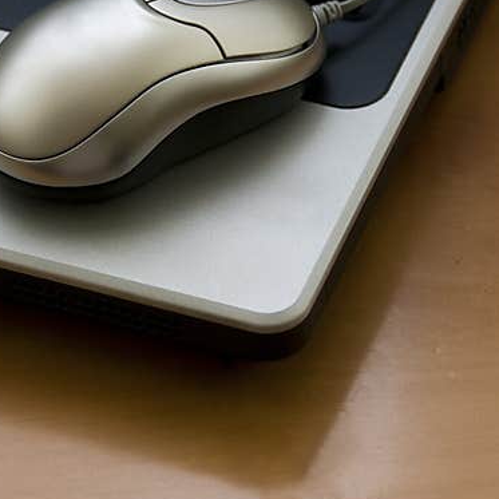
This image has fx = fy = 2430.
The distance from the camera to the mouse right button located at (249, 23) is 59.0 centimetres.
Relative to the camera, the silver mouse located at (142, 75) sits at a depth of 57.4 centimetres.
